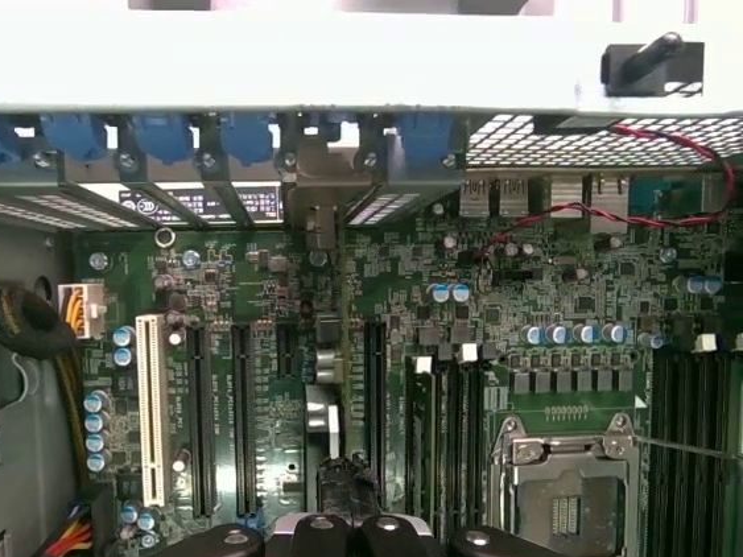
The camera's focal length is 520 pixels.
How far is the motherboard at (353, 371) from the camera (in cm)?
25.4
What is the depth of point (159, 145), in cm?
11.9
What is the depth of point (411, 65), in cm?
9.1
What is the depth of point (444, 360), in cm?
23.0
